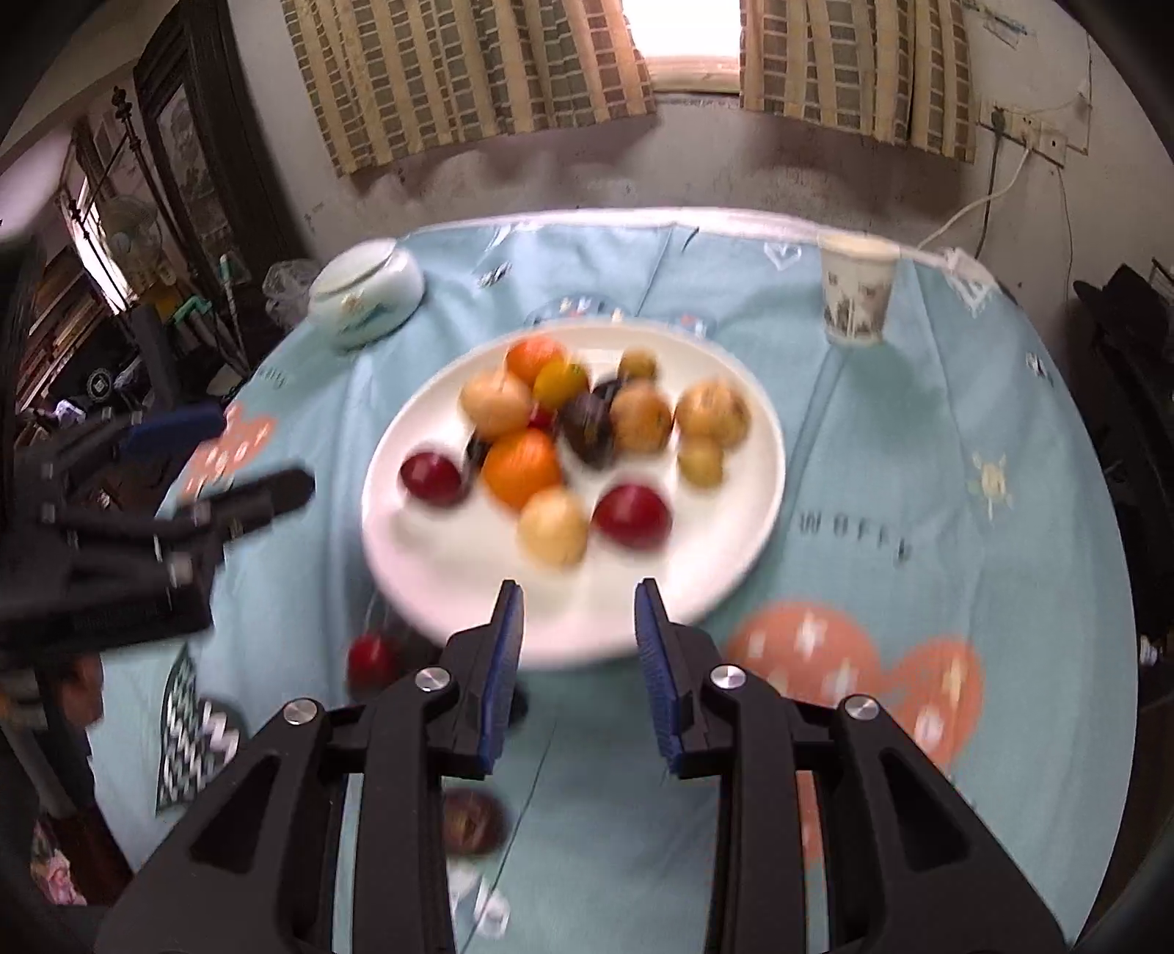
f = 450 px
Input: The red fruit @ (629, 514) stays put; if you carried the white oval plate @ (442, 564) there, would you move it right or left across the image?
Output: Right.
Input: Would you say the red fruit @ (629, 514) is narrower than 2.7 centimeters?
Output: No.
